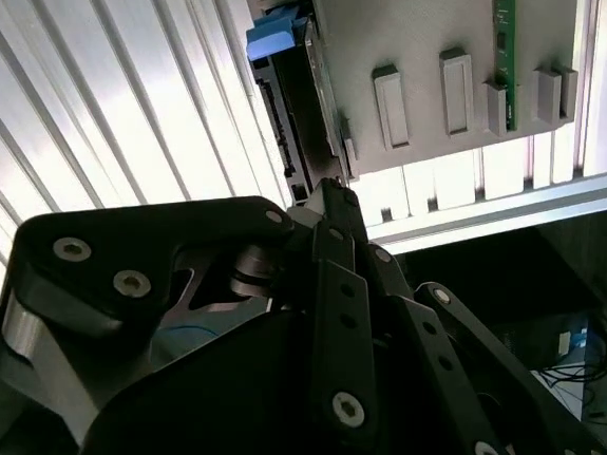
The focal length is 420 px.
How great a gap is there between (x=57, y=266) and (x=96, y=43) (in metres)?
0.281

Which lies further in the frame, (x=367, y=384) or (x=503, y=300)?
(x=503, y=300)

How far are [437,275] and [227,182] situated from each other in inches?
41.31

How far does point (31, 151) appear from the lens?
336mm

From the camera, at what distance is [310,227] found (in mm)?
128

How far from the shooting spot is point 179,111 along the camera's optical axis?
12.53 inches

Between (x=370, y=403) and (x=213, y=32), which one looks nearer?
(x=370, y=403)

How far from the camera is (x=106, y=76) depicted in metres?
0.305

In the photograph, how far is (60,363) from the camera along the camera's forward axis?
7.0 cm

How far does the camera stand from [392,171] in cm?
34.2

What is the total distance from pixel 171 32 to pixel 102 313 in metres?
0.274

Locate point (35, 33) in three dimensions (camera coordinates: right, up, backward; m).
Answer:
(-0.187, 0.136, -0.290)

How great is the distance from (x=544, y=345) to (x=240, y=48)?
110.9 centimetres

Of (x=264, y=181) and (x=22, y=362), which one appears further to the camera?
(x=264, y=181)

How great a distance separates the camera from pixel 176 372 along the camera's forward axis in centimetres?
6.6

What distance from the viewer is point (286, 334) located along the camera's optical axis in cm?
8.4

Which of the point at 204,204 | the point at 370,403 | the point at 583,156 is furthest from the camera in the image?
the point at 583,156

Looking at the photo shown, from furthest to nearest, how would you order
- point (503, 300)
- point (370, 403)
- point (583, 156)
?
1. point (503, 300)
2. point (583, 156)
3. point (370, 403)

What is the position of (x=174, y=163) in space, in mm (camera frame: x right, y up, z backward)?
(-105, 52, -341)

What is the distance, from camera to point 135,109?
0.318 metres

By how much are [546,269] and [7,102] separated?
1.228 meters

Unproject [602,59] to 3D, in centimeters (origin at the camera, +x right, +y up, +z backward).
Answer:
(21.1, 11.8, -29.3)

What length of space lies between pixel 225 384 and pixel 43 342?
3.4cm
